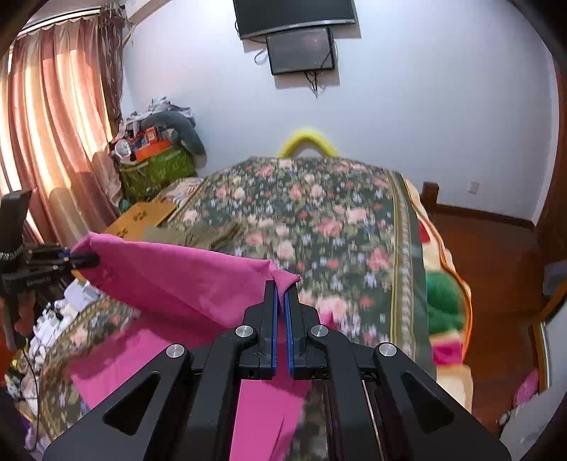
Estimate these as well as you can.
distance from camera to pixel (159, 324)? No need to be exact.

Somewhere near 28 centimetres.

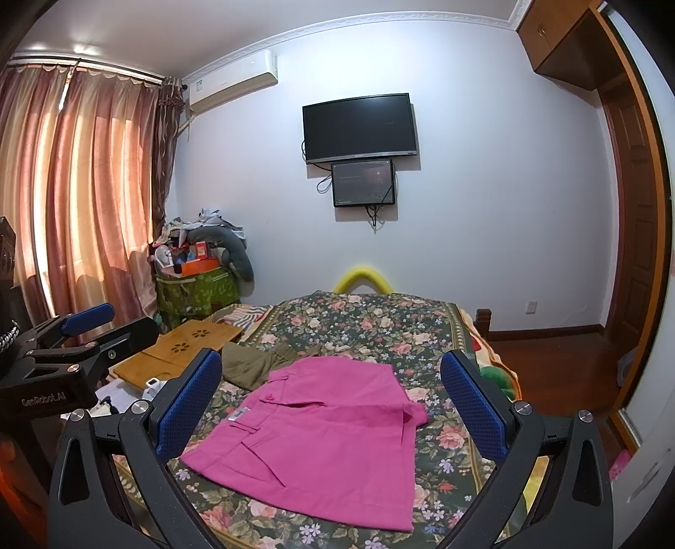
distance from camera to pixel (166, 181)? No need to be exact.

Somewhere near 190 centimetres.

